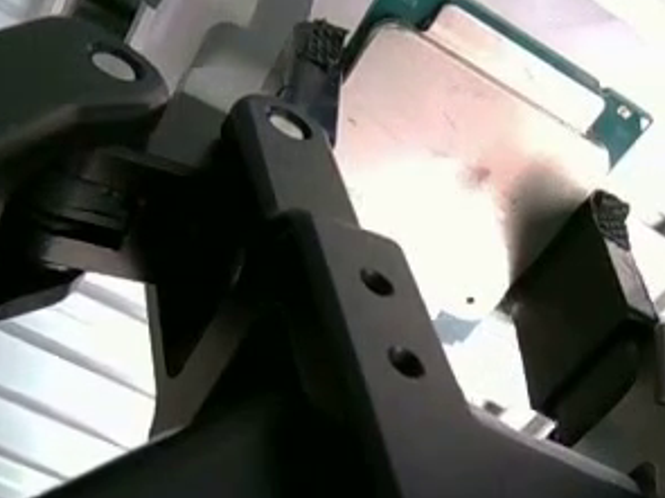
So which is further, pixel column 627, row 472 or pixel column 95, row 424? Reply in plain English.
=> Pixel column 95, row 424 lies farther out.
I need to know: is the cpu seen at column 503, row 100 nearer the camera than pixel column 271, row 303 is?
=> No.
Estimate depth: pixel column 66, row 454. Answer in centimeters. Roughly is fine. Reply in plain English.
=> About 45 centimeters from the camera.
Give the depth of pixel column 307, row 190 relative to the camera. Answer in centimeters. Roughly is fine. Reply in plain English.
=> Looks like 11 centimeters.
Of pixel column 564, row 402 and pixel column 321, row 278, which one is farther from the camera? Reply in plain English.
=> Pixel column 564, row 402, it's more distant.
